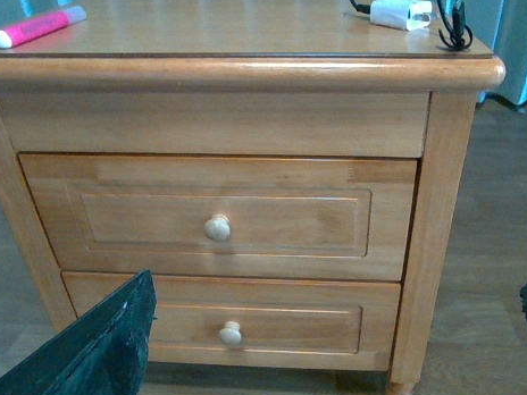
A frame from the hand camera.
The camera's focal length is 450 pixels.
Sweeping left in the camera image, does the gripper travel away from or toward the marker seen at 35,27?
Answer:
toward
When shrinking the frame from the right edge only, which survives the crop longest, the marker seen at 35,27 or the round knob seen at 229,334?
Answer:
the marker
